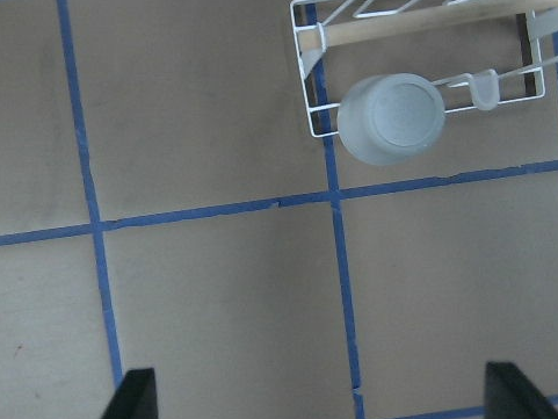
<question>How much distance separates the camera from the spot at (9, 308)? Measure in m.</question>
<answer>0.543 m</answer>
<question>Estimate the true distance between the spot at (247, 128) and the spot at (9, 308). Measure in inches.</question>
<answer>11.7 in</answer>
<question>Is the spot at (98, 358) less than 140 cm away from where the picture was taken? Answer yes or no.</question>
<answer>Yes</answer>
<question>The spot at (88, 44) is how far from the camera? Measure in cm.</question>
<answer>51.8 cm</answer>
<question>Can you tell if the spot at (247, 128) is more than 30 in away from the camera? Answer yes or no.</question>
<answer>No</answer>
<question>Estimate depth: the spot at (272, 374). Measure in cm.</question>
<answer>55.2 cm</answer>
